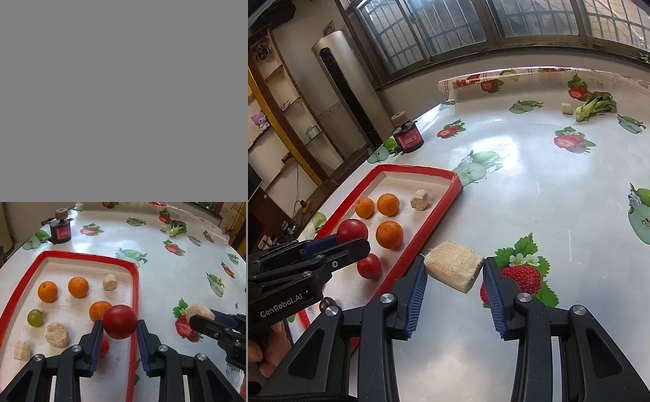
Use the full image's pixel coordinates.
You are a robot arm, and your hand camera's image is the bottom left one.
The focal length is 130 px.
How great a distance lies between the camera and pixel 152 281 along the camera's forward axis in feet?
0.885

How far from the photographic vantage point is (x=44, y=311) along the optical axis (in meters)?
0.189

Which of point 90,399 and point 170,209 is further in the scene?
point 170,209

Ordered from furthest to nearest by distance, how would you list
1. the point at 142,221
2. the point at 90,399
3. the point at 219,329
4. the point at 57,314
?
the point at 142,221 → the point at 57,314 → the point at 90,399 → the point at 219,329

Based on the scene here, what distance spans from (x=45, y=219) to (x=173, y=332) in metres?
1.760

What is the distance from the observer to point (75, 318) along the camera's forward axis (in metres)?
0.195

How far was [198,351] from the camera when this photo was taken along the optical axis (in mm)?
197

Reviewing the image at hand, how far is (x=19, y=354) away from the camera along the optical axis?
0.123 m

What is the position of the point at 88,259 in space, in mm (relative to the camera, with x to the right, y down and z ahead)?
(-69, -84, 247)

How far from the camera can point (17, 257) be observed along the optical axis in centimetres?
22.4

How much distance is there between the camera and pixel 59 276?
233mm

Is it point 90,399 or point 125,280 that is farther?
point 125,280

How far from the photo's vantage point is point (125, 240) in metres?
0.343

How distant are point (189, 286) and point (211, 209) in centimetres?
133.4

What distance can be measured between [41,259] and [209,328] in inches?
12.26

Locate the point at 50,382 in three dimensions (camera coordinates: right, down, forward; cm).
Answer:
(-4.7, 5.4, 6.4)

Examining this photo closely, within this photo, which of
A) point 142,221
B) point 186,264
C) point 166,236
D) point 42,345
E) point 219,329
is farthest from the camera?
point 142,221

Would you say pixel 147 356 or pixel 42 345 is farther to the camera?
pixel 42 345

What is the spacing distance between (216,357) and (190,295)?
15.0 cm

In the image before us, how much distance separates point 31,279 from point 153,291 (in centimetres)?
24.4

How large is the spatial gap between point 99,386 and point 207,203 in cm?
166.3

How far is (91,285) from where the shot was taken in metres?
0.235

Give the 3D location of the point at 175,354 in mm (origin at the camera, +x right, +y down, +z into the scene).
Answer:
(33, 34, 74)
